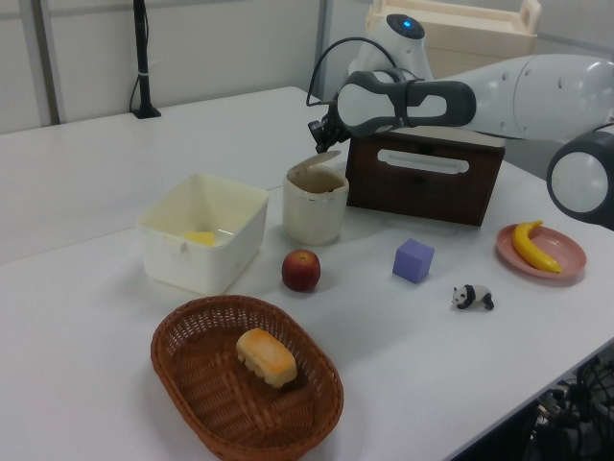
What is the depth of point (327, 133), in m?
1.182
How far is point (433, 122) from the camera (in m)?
0.825
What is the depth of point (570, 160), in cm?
64.4
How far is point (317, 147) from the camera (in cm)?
123.2
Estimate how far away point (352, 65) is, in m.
1.038
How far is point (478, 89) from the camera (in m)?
0.777
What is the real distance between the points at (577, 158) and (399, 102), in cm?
28.9
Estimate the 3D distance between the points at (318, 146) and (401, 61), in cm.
31.0
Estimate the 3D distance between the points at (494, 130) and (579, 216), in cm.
18.9
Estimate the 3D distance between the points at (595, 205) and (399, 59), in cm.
44.3
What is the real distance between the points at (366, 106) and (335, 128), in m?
0.256
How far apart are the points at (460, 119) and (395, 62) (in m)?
0.223
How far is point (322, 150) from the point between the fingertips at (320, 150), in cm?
2.0
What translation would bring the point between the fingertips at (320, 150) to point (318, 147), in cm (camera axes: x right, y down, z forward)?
-0.5, -0.3, -2.3
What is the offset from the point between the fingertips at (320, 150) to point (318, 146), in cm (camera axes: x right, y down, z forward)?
-0.5, -0.5, -2.4
